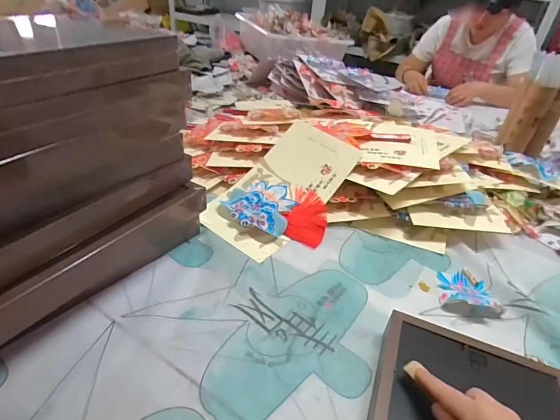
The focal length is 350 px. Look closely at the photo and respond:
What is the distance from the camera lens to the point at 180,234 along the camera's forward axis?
23.16 inches

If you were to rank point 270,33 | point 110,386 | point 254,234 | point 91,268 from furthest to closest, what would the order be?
point 270,33, point 254,234, point 91,268, point 110,386

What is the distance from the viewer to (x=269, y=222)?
0.639 meters

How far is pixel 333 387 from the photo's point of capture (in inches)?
16.38

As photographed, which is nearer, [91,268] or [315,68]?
[91,268]

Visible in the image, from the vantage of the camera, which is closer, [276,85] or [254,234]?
[254,234]

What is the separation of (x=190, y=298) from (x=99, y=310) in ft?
0.386

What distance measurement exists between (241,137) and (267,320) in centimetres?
48.6

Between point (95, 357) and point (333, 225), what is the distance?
17.40 inches

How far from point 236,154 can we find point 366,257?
0.368 metres

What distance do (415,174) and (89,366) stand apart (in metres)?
0.599

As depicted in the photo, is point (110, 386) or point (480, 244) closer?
point (110, 386)

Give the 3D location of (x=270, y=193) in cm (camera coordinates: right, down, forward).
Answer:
(-1.9, -3.2, 69.0)

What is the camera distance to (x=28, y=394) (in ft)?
1.228

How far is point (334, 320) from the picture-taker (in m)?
0.498

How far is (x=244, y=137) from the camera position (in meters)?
0.840

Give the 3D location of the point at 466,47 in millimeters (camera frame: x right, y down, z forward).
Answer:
(855, -745, 1626)

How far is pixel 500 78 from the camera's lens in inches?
62.06

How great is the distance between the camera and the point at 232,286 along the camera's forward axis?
0.530 metres

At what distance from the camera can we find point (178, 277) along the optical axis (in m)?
0.538

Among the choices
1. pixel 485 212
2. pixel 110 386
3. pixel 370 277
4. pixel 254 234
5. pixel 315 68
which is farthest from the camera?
pixel 315 68

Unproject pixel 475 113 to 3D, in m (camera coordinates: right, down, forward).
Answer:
(0.741, -0.366, 1.341)

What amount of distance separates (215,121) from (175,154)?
0.395 metres
